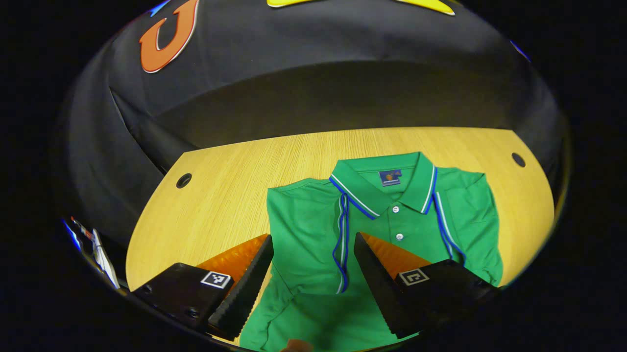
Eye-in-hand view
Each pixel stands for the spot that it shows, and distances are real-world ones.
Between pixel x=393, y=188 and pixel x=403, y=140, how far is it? 15.7 centimeters
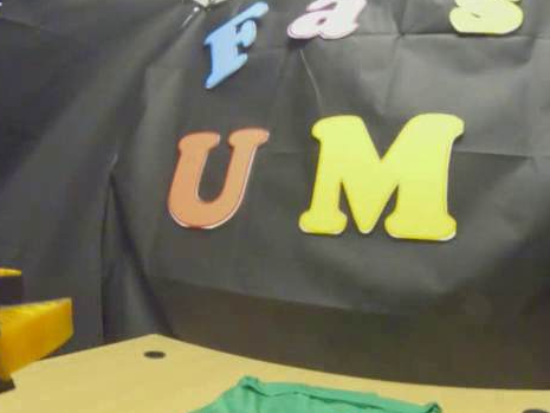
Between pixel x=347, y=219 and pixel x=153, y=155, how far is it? 69.4 centimeters
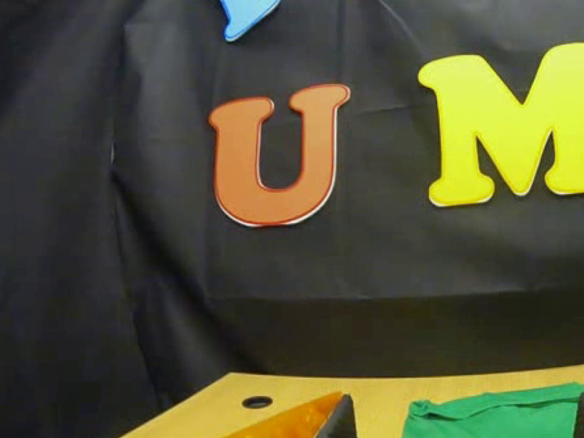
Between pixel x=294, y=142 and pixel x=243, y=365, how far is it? 49.5 centimeters
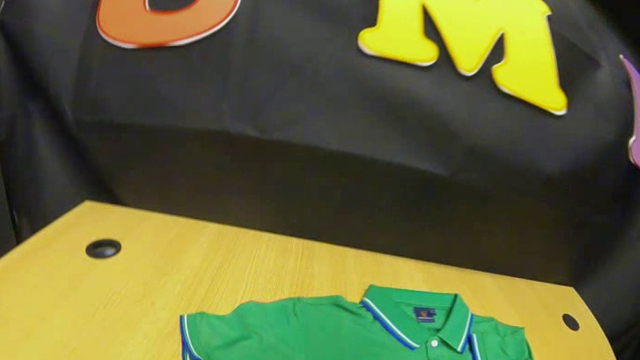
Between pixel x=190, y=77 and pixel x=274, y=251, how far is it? 30.5 centimeters
